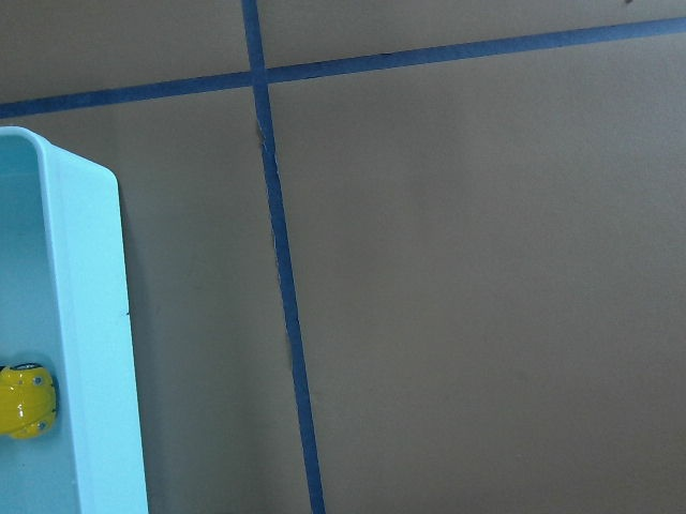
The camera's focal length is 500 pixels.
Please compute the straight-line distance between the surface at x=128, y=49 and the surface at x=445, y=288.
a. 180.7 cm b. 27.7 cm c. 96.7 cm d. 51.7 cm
b. 27.7 cm
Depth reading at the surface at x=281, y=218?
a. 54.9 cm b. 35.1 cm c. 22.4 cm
b. 35.1 cm
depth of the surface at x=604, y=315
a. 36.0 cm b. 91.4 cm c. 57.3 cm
a. 36.0 cm
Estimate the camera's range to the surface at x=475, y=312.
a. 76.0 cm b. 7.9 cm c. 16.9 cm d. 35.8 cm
d. 35.8 cm
